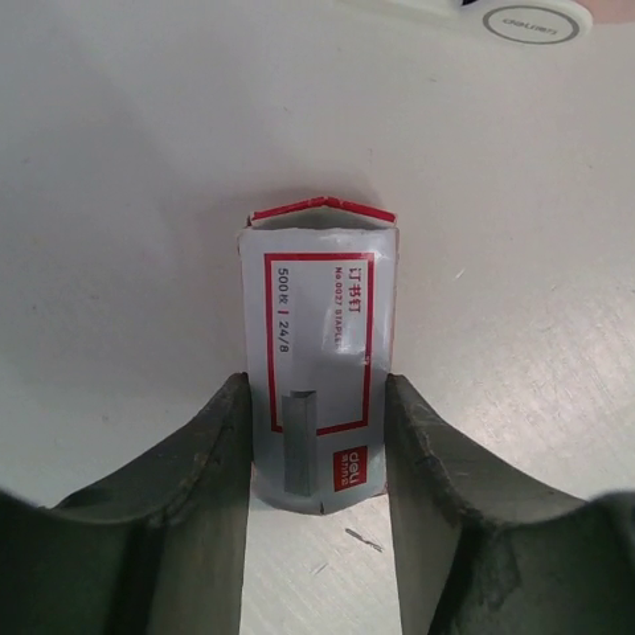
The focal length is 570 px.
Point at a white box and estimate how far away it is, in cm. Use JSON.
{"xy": [319, 332], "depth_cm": 12.9}
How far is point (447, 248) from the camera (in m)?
0.146
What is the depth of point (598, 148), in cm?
14.2
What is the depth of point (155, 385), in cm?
14.9
